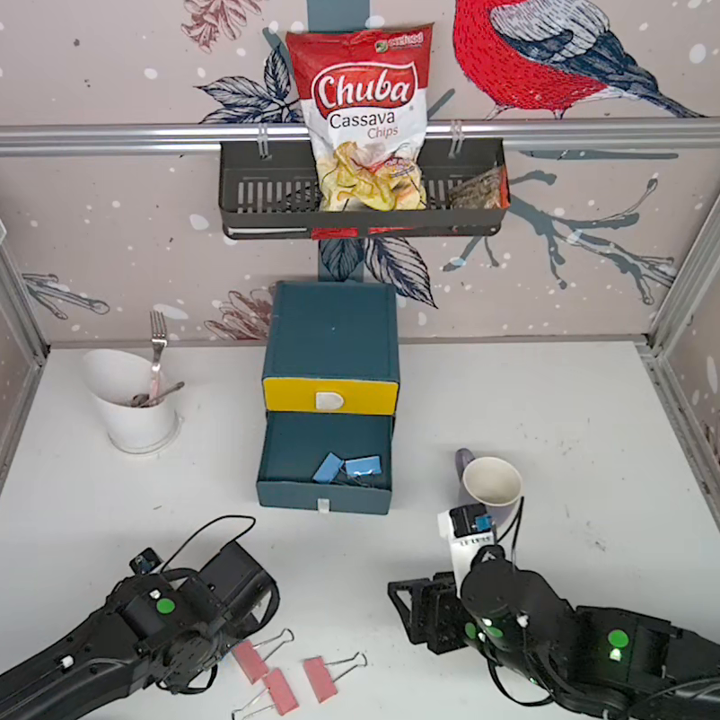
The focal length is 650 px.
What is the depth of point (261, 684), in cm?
83.9
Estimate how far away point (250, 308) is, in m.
1.226
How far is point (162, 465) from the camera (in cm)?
107.0
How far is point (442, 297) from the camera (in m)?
1.224
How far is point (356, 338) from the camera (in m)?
0.929
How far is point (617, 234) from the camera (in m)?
1.131
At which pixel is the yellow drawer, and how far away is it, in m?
(289, 395), 0.901 m
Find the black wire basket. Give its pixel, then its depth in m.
(466, 201), 0.913 m
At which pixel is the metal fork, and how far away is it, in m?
(160, 325), 1.043 m
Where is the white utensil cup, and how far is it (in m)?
(150, 423), 1.026 m
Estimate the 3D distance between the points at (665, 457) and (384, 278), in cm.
56.2
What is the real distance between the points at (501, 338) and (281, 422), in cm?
51.2
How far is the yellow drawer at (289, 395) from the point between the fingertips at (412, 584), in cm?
30.2
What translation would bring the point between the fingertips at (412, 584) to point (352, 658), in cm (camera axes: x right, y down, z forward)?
-6.5, 12.5, 9.9
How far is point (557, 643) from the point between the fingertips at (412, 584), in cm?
22.8
